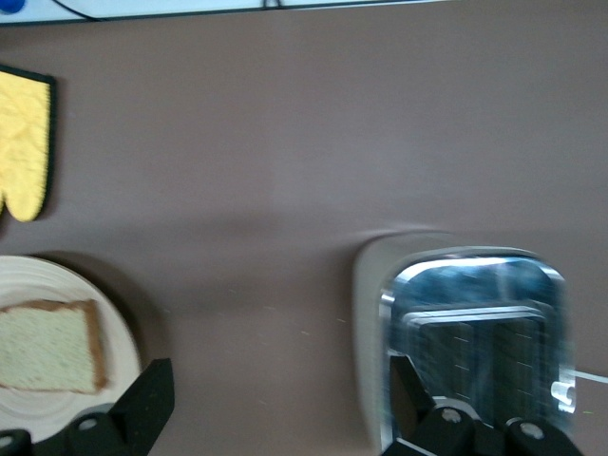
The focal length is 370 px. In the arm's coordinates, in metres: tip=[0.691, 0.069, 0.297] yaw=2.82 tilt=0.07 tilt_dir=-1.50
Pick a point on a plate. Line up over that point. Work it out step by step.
Plate: pixel (28, 279)
Where the gripper would land: (302, 263)
Offset right in the image ≈ -0.330 m
Offset up in the image ≈ -0.011 m
Image right, in the arm's axes = (cos(yaw), sin(yaw)) = (cos(2.82), sin(2.82)) = (-0.949, 0.316)
Image up, in the arm's axes = (-sin(yaw), cos(yaw)) = (-0.316, -0.949)
Move = offset right × image right + offset up × image up = -0.330 × (-0.949, 0.316) + (-0.011) × (-0.316, -0.949) = (0.317, -0.094) m
New position = tip + move = (0.691, 0.069) + (0.317, -0.094) = (1.008, -0.025) m
Distance to move = √(0.317² + (-0.094)²) = 0.331 m
Lined up before the move (within 0.02 m)? 0.331 ≥ 0.02, so no
